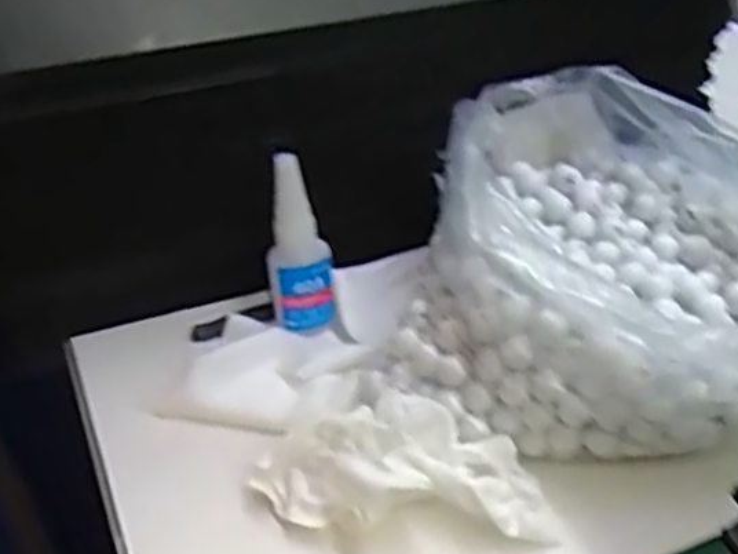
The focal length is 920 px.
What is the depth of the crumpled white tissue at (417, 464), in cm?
42.0
